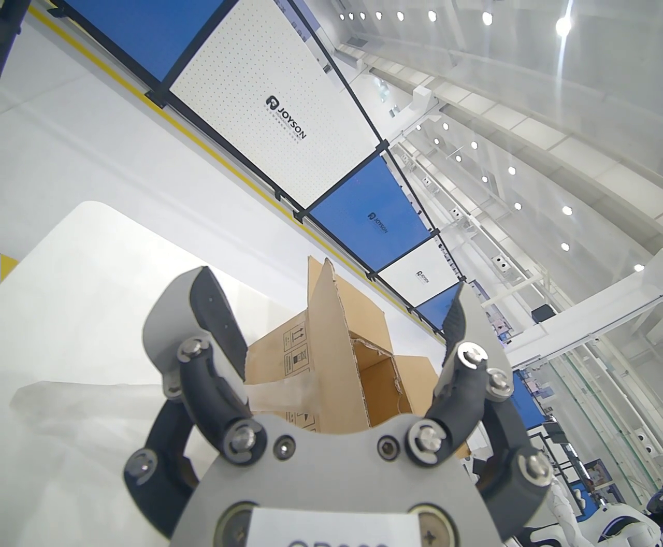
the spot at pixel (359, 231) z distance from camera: 2959 mm.
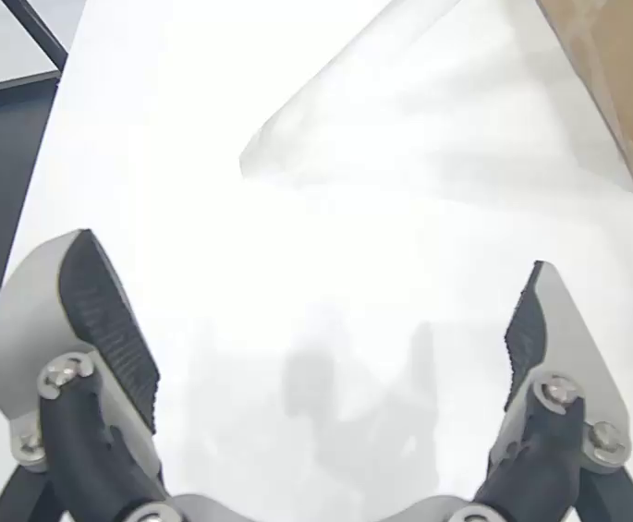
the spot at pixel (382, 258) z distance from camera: 242 mm.
